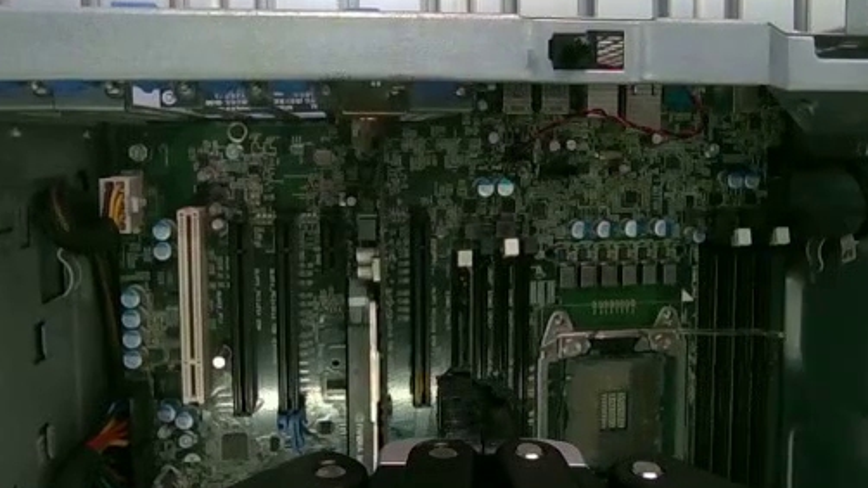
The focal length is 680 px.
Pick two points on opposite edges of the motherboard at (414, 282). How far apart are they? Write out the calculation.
True size ≈ 27.5 cm
Endpoints: (123, 307), (705, 259)
Size in the image = √((705 - 123)² + (307 - 259)²) = 584 px
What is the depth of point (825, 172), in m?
0.313
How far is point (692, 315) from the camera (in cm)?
34.0
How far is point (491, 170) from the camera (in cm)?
32.3
